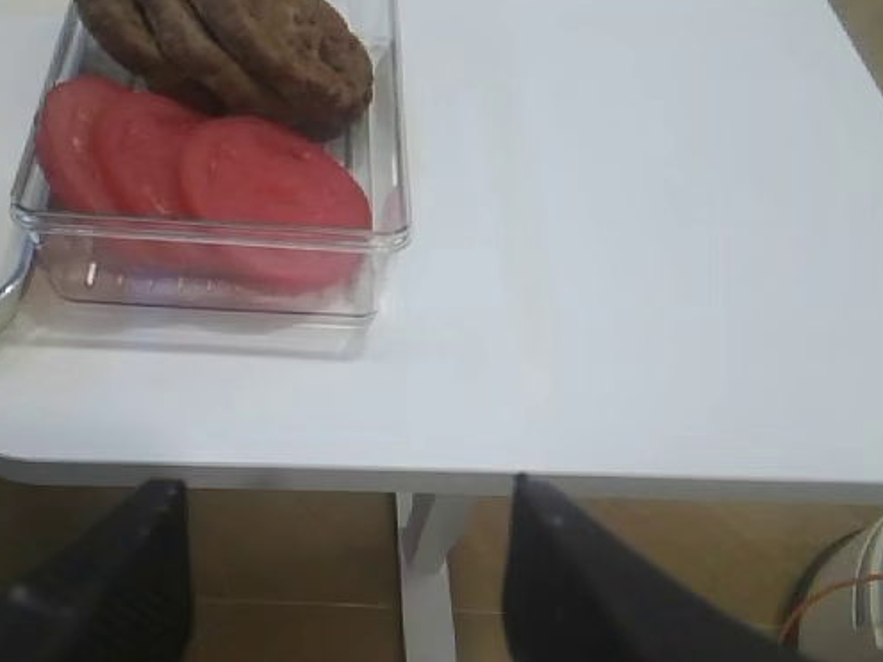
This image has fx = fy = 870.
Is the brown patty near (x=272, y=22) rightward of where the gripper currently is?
Nope

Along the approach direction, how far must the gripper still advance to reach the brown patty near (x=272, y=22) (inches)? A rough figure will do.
11

